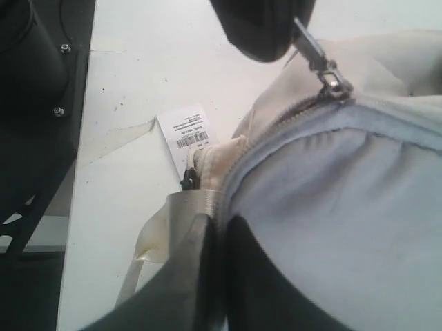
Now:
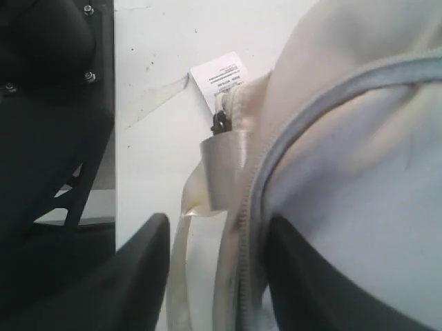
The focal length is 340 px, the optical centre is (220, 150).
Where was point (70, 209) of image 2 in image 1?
[16, 238]
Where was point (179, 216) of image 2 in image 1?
[132, 259]
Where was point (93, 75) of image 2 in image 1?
[62, 110]
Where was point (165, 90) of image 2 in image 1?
[131, 131]
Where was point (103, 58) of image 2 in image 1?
[74, 94]
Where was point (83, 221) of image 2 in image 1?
[29, 248]
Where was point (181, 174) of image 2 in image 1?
[137, 214]
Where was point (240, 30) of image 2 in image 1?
[207, 85]
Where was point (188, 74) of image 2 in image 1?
[154, 118]
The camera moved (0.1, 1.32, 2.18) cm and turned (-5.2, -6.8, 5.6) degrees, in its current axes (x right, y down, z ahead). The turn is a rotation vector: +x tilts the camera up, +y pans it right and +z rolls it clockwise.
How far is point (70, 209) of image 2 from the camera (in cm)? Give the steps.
Same point in image 1: (16, 238)
Lens distortion: small
With the camera's turn undone = (16, 238) rotated by (5.2, 6.8, -5.6) degrees = (78, 218)
Disparity in y = 218 − 209 = 9 px, too small to triangulate
Depth ≈ 41.7 cm
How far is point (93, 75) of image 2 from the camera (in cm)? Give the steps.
Same point in image 1: (62, 110)
Lens distortion: small
With the camera's turn undone = (62, 110) rotated by (5.2, 6.8, -5.6) degrees = (103, 94)
Disparity in y = 94 − 75 = 19 px
Pixels from centre = 94 − 150 = -56 px
Depth = (focal length × move down − pixels from centre × move ahead) / disparity = (340 × 1.32 − (-56) × 2.18) / 19 = (448.8 − (-122.08)) / 19 = 570.88 / 19 = 30.0 cm
